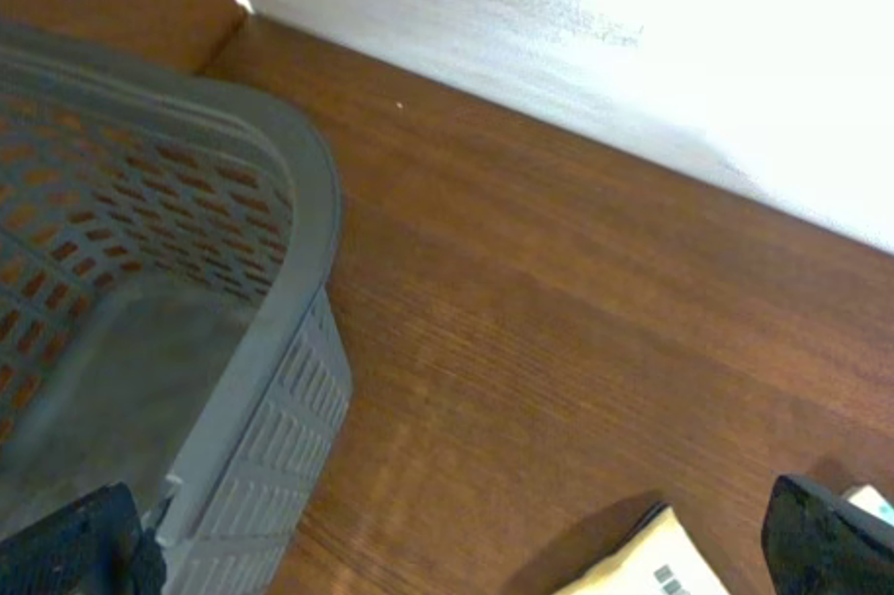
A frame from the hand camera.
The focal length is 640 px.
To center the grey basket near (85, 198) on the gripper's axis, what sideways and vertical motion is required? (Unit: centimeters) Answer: left by 25.8, down by 6.2
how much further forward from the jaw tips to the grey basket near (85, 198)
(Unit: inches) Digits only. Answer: 13.7
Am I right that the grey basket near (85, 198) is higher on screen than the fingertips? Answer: yes
